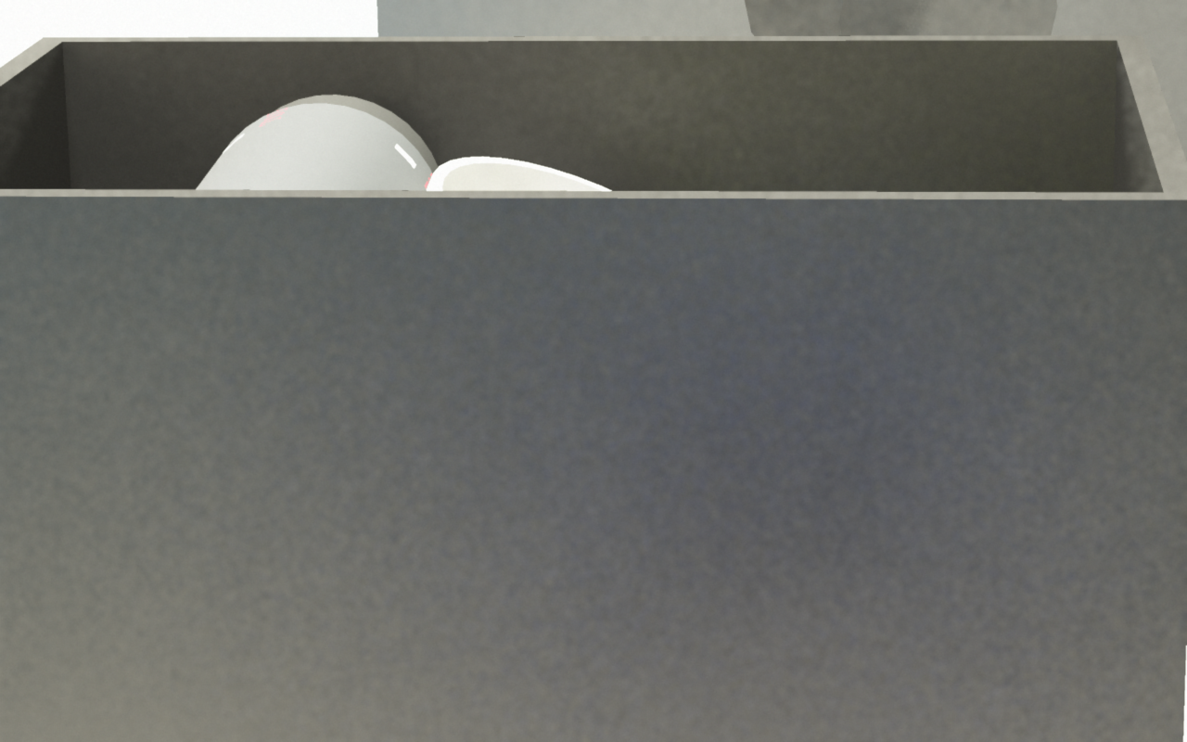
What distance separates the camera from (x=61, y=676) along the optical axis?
771 mm

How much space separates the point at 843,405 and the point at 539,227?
0.251 feet

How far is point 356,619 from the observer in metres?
0.760

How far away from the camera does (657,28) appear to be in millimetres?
1515

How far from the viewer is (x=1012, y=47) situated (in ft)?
2.971

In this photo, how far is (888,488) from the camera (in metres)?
0.740

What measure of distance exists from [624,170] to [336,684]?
213mm

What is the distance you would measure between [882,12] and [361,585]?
473 millimetres

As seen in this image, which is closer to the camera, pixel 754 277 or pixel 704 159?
pixel 754 277

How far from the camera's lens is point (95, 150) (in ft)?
3.074

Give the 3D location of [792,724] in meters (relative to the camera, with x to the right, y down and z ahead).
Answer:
(0.044, 0.079, 0.757)

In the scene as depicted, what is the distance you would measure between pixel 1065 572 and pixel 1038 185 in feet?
0.649

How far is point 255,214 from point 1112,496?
19.6 cm

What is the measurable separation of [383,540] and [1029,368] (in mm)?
148

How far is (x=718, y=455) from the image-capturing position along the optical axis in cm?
74.2

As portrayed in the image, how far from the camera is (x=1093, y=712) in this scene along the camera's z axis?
750mm

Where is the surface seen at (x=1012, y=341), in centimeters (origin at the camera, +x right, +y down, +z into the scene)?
(9.0, -0.6, 72.9)

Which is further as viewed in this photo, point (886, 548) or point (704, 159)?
point (704, 159)

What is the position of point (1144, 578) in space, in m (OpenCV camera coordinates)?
(0.120, 0.045, 0.740)

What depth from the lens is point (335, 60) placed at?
3.031 feet
